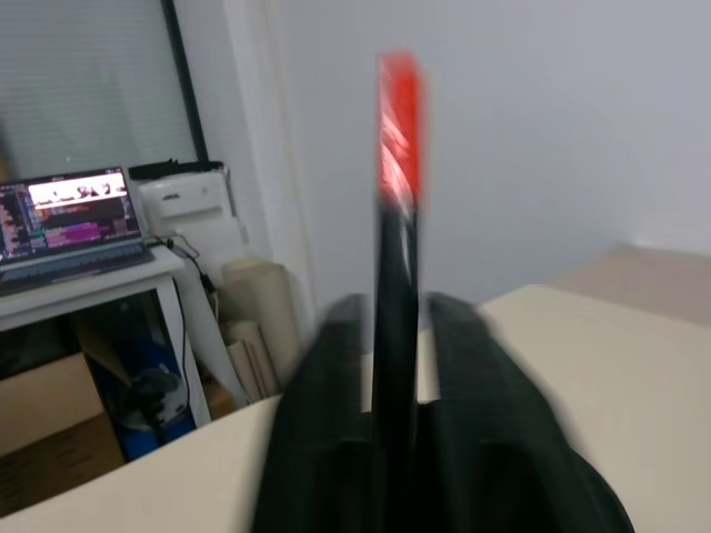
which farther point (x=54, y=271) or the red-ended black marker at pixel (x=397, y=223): point (x=54, y=271)
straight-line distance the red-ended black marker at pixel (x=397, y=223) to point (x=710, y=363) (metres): 0.350
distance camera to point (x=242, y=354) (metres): 1.289
